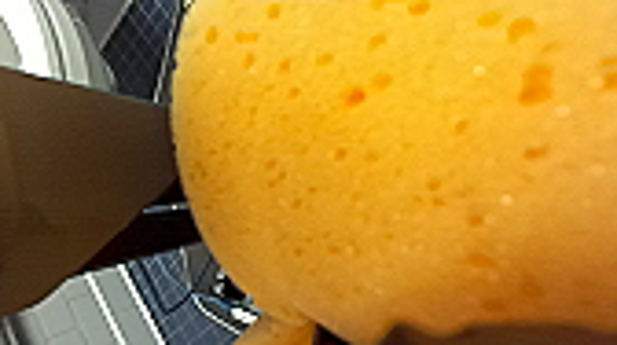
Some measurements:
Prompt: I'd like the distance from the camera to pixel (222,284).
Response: I'd say 0.47 m.

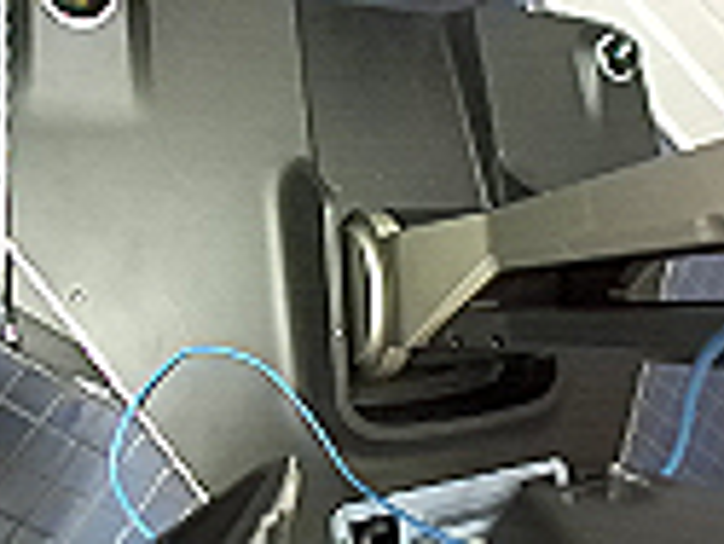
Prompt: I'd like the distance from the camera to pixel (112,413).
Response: I'd say 0.63 m.

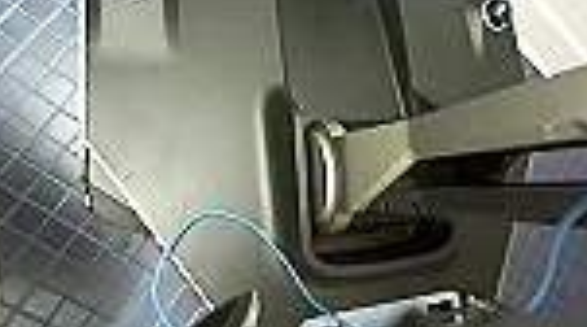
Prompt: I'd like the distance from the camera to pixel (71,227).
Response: I'd say 0.61 m.

